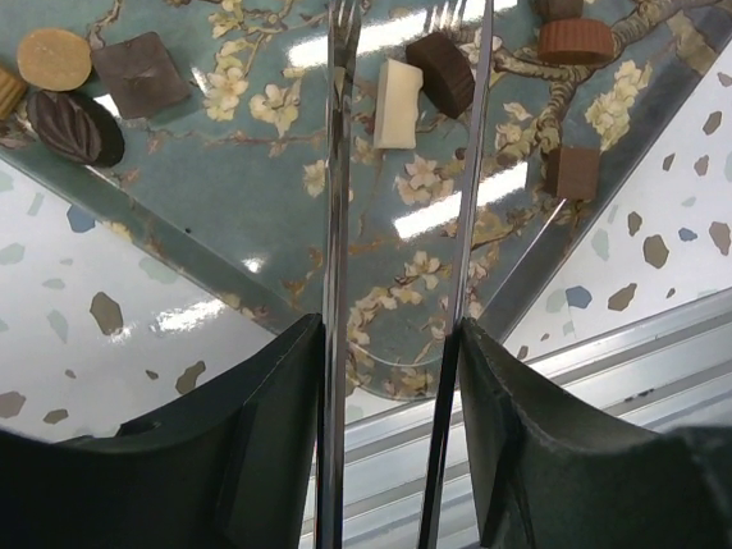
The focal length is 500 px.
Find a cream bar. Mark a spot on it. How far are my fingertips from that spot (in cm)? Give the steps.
Where the fingertips would meet: pixel (390, 328), depth ≈ 14.8 cm
Cream bar: pixel (398, 103), depth ≈ 20.7 cm
Forward = object depth − fingertip depth = 20.7 − 14.8 = 5.9 cm
Right of the fingertips ≈ 0.0 cm
Down from the fingertips ≈ -8.4 cm
Total distance = √(forward² + right² + down²) = √(5.9² + 0.0² + (-8.4)²) = 10.3 cm
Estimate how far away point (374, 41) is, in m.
0.220
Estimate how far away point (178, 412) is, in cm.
7.9
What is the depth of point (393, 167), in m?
0.230
